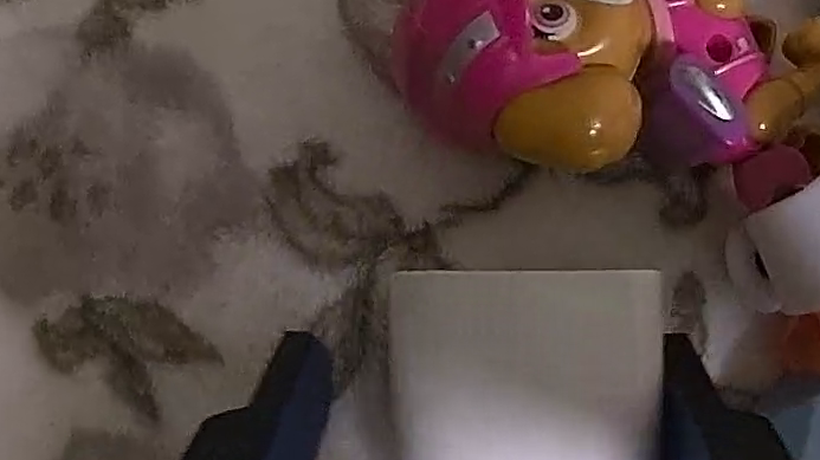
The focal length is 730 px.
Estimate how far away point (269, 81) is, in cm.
13.4
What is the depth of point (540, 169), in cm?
13.5
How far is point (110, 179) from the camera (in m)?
0.127
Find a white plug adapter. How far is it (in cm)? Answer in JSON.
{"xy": [525, 378], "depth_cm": 10.1}
